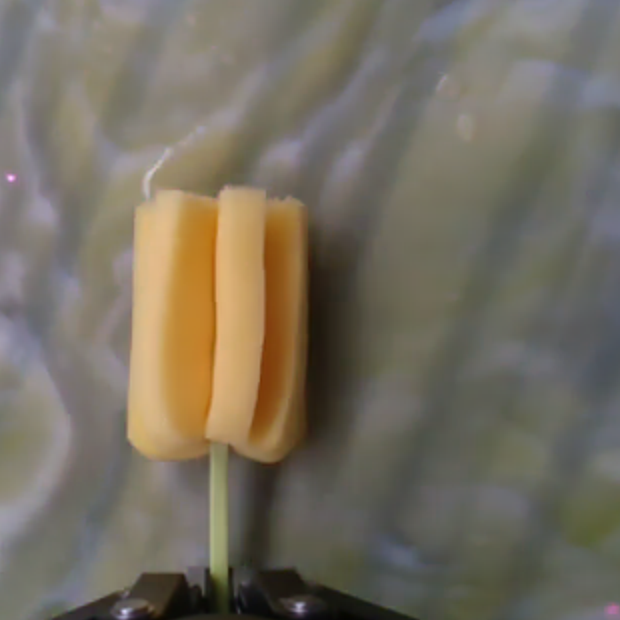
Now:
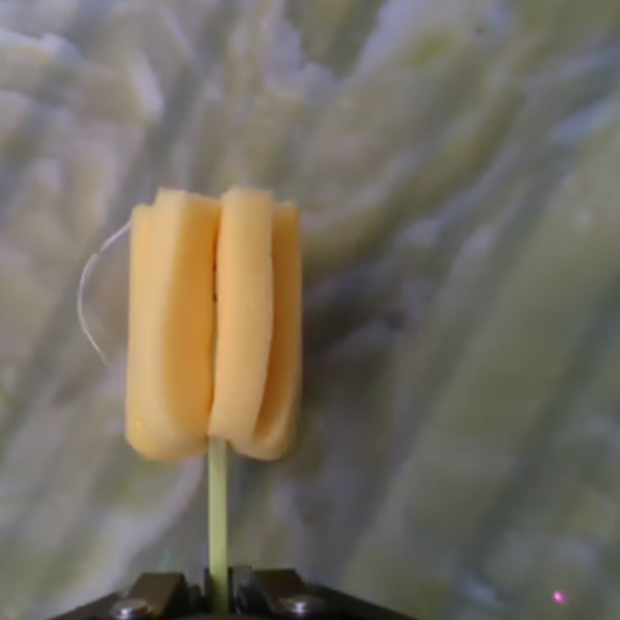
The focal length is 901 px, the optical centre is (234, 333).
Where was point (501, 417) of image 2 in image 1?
[397, 353]
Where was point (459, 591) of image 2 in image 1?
[369, 561]
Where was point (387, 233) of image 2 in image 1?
[248, 158]
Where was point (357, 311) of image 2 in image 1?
hidden
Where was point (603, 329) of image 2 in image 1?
[503, 242]
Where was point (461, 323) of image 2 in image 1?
[341, 250]
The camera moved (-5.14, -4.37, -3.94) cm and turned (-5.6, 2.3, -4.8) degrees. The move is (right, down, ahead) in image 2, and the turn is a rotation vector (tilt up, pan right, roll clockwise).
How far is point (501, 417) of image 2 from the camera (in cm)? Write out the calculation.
Match in image 1: (397, 353)
Lens distortion: small
Without the rotation = (397, 353) rotated by (5.6, -2.3, 4.8) degrees = (362, 277)
Parallax in y = 277 - 417 = -140 px
Pixels from centre = 277 - 333 = -56 px
Depth = (focal length * move down - pixels from centre * move ahead) / parallax = (901 * (-4.37) - (-56) * (-3.94)) / (-140) = (-3937.37 - 220.64) / (-140) = -4158.01 / (-140) = 29.7 cm
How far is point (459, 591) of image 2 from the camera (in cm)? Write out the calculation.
Match in image 1: (369, 561)
Lens distortion: small
Without the rotation = (369, 561) rotated by (5.6, -2.3, 4.8) degrees = (315, 477)
Parallax in x = 315 - 459 = -144 px
Pixels from centre = 315 - 234 = 81 px
Depth = (focal length * move right - pixels from centre * move ahead) / parallax = (901 * (-5.14) - 81 * (-3.94)) / (-144) = (-4631.14 - (-319.14)) / (-144) = -4312 / (-144) = 29.9 cm
